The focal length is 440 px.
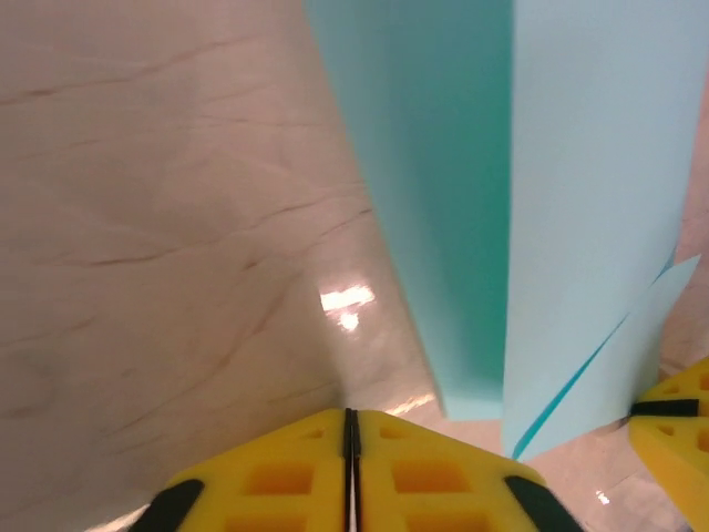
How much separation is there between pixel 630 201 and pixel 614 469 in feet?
0.414

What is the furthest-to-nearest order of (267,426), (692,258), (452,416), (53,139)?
(692,258) → (452,416) → (267,426) → (53,139)

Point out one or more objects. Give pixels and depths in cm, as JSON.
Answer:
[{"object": "sheet", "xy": [576, 201], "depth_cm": 10.8}]

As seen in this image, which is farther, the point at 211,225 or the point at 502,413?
the point at 502,413

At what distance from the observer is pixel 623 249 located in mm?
127

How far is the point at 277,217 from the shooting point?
0.236 ft

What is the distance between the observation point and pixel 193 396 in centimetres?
7.6

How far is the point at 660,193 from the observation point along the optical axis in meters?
0.126

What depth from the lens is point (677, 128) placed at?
0.119 metres

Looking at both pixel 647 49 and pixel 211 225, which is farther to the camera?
pixel 647 49

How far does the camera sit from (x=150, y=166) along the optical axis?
6.0 cm

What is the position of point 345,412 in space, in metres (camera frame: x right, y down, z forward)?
(-0.001, 0.029, 0.086)

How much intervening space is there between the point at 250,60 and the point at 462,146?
0.044 meters

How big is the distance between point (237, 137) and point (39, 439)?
0.055 meters

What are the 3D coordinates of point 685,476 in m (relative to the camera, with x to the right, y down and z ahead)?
(0.110, 0.068, 0.141)

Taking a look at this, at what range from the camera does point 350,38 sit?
6.8 cm

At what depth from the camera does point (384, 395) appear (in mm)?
99

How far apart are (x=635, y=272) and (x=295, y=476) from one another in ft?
0.398
